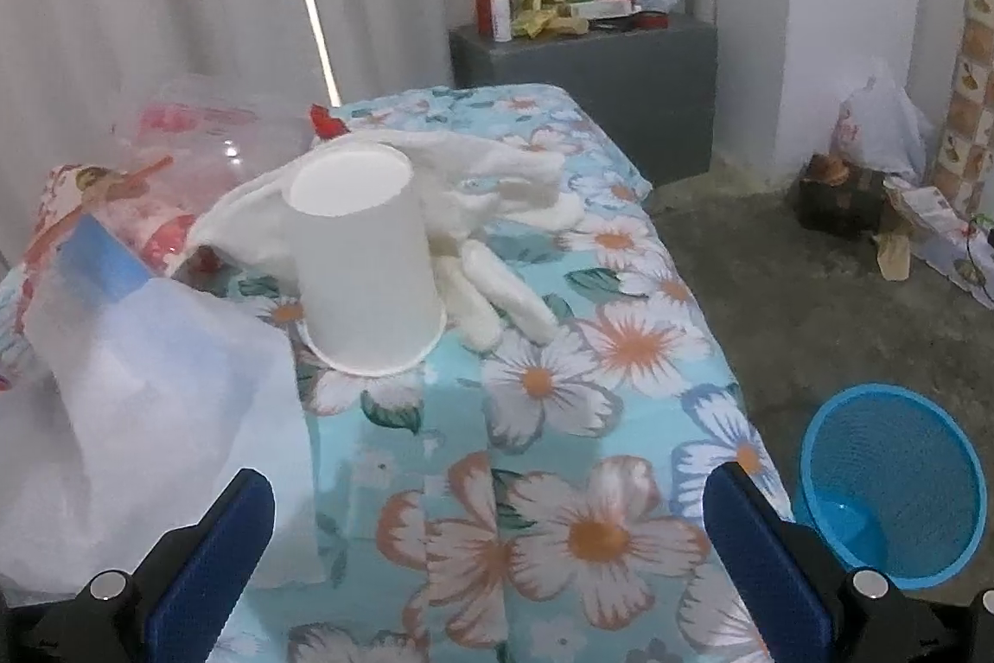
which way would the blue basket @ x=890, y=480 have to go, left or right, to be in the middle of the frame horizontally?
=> Left.
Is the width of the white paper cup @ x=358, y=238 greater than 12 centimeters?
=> No.
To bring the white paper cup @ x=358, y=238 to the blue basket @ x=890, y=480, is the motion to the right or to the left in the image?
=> Right.
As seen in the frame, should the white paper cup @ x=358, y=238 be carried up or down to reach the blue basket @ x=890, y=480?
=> Down.
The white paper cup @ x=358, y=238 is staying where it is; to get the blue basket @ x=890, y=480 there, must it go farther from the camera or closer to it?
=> Closer.
